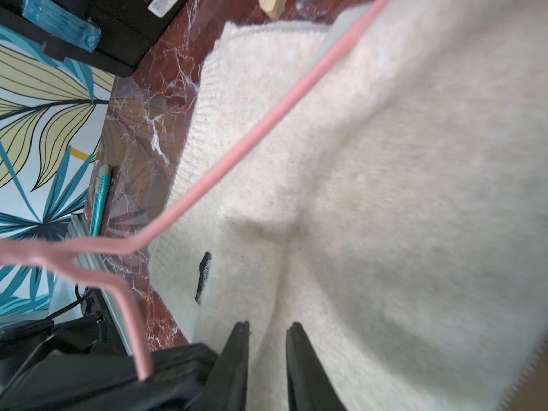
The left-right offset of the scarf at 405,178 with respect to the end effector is 6 centimeters right.
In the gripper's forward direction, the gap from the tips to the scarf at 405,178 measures 4 centimeters.
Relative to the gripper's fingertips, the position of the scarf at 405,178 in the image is higher.
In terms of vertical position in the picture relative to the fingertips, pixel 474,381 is further down.
